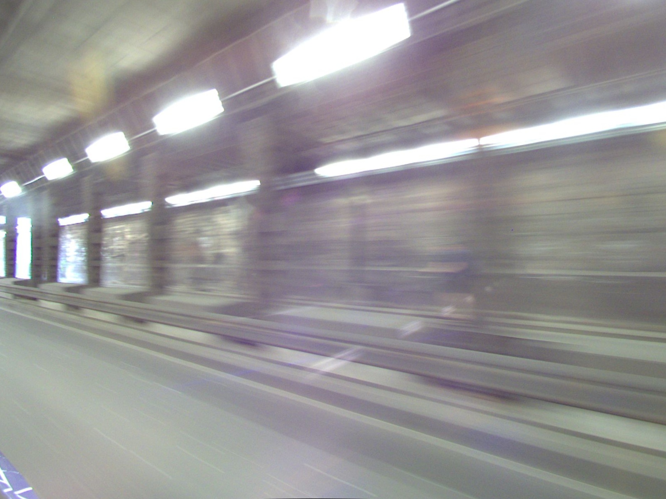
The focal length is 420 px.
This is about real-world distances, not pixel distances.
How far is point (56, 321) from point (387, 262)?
873 centimetres

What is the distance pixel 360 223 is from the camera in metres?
12.8

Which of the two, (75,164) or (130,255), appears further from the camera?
(130,255)

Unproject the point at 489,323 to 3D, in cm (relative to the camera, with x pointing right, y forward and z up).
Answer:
(340, 917, -156)

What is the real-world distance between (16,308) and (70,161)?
4.76 m

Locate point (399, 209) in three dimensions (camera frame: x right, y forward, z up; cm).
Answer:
(190, 1191, 110)

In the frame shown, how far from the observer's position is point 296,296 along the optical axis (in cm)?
1435

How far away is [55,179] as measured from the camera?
12270mm

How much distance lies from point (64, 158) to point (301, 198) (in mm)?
7148

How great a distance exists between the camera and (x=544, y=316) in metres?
9.44

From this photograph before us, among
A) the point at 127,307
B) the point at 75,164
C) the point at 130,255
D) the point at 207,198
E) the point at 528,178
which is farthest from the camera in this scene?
the point at 130,255

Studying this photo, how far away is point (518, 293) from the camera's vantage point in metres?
9.77

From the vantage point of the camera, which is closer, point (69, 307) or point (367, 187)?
point (69, 307)

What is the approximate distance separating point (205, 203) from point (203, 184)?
1.09 m

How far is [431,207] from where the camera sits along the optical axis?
11.3 m

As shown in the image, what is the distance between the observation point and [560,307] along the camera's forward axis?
9.21 metres

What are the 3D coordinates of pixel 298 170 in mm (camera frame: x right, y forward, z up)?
(-1202, 14371, 2659)

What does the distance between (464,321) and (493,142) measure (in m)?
6.23

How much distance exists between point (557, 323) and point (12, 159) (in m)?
16.4

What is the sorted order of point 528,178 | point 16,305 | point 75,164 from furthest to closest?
point 16,305 → point 75,164 → point 528,178

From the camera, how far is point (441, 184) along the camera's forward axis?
11.1 m

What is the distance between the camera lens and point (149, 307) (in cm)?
764

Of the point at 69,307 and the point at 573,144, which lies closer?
the point at 573,144
